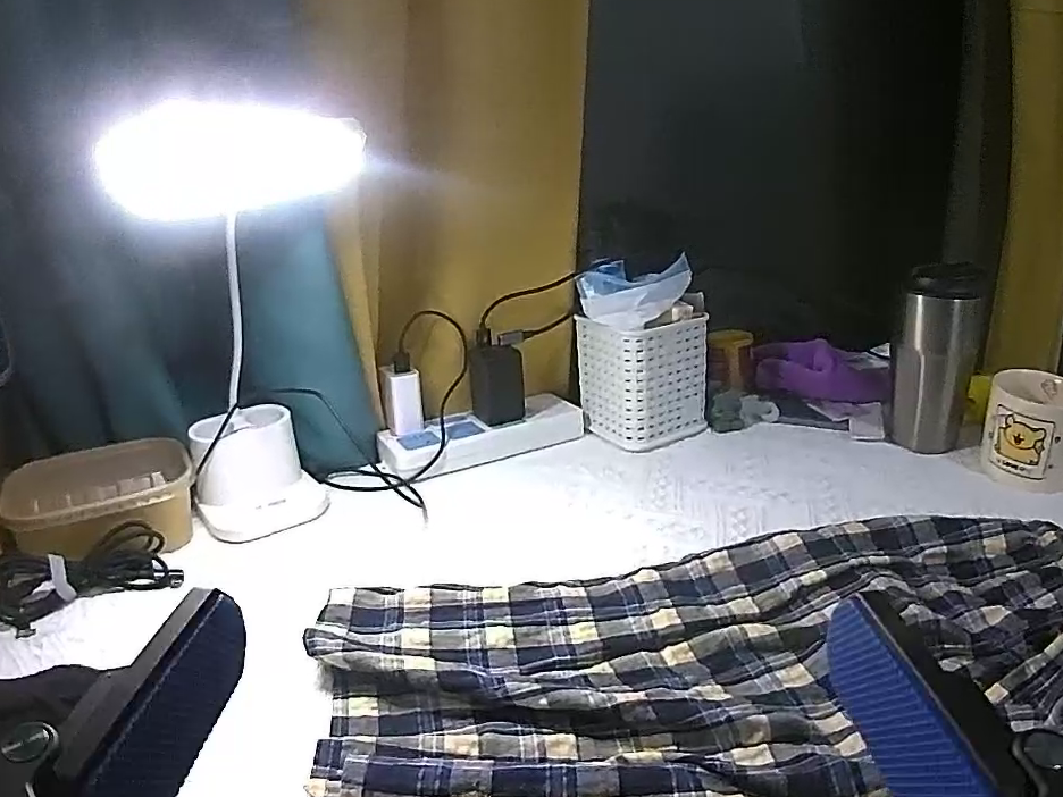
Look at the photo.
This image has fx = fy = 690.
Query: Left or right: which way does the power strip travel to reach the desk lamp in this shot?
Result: left
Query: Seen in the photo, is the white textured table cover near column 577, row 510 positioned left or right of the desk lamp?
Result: right
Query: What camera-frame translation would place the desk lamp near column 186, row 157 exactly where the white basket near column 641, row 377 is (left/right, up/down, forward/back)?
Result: right by 30.0 cm / down by 12.6 cm / forward by 25.2 cm
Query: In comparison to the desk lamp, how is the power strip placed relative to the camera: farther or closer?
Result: farther
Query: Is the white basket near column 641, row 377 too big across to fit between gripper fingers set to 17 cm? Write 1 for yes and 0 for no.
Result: 0
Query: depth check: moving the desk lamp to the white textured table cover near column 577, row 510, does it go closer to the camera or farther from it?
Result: farther
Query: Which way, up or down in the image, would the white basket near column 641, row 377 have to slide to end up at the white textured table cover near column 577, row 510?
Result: down
